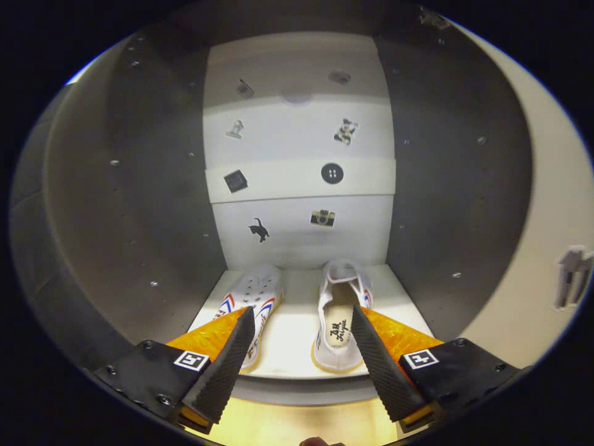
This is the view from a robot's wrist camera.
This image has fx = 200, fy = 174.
Is it the point at column 279, row 125 or the open shoe cabinet at column 152, row 204 that's closer to the camera?
=> the open shoe cabinet at column 152, row 204
Is it the point at column 329, row 311 or the point at column 142, row 201 that's closer to the camera?
=> the point at column 142, row 201
Is it the point at column 342, row 310 or the point at column 245, row 272 that's closer to the camera?
=> the point at column 342, row 310
Give me the depth of the point at column 392, row 298. A rough figure will do.
=> about 27 cm
How far from the camera would you say the point at column 263, row 113 is? A rough figure will do.
=> about 30 cm
